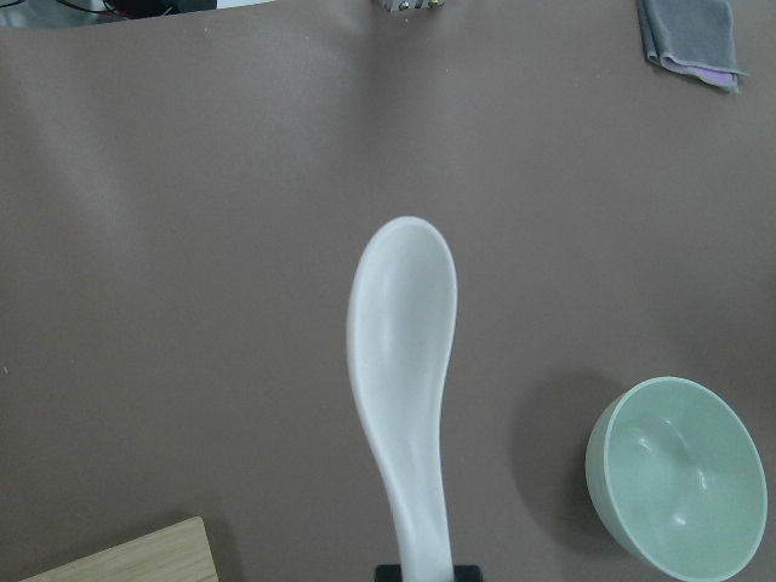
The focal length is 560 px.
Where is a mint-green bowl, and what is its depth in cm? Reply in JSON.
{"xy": [672, 463], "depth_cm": 43.1}
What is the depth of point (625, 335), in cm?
47.8
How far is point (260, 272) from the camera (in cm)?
40.7
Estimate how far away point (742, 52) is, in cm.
67.1
